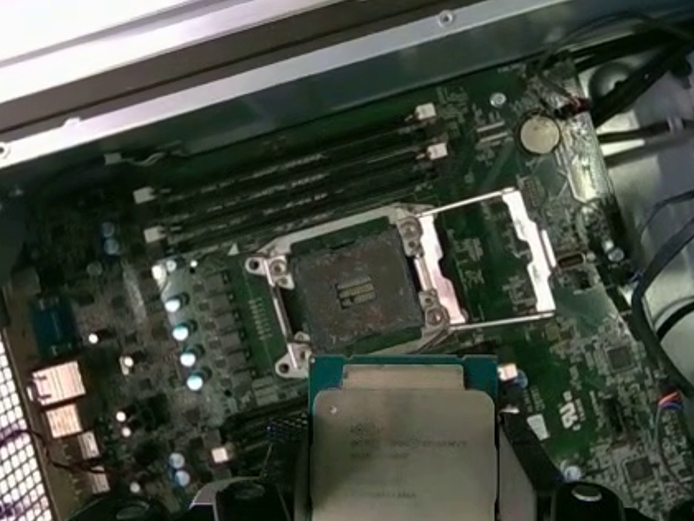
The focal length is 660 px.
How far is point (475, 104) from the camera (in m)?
0.342
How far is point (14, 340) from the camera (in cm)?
31.0
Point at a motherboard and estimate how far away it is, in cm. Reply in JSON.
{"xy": [439, 220], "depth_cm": 34.0}
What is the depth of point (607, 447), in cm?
33.6
